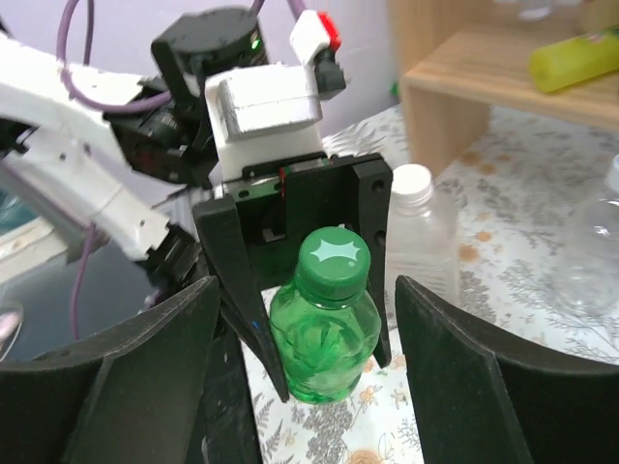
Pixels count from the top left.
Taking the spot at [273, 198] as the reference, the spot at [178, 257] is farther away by 31.8 centimeters.
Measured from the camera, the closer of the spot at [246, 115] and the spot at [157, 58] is the spot at [246, 115].
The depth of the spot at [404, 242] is 36.3 centimeters.
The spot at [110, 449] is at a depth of 7.2 centimeters.
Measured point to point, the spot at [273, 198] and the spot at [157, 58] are 11.8 centimeters apart.
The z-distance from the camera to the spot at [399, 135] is 75.8 centimeters.
